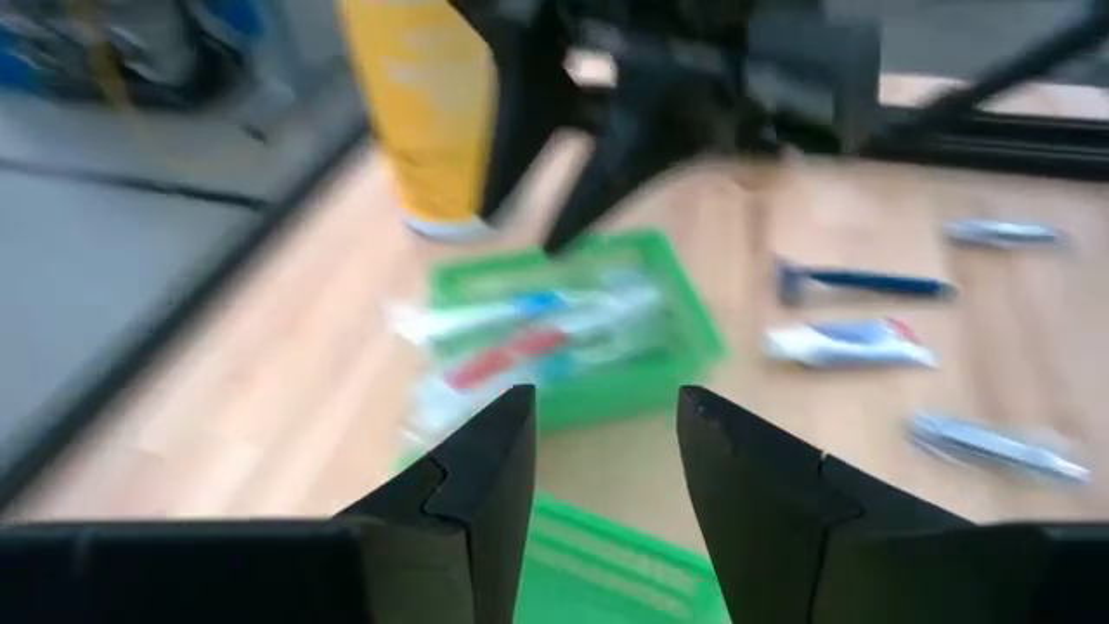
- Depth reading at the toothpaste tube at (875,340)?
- Somewhere near 352 millimeters.
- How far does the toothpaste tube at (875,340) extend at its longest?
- Looks like 99 millimeters.
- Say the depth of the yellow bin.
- 352 millimeters or so.
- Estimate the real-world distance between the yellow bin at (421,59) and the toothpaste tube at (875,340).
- My estimate is 337 millimeters.
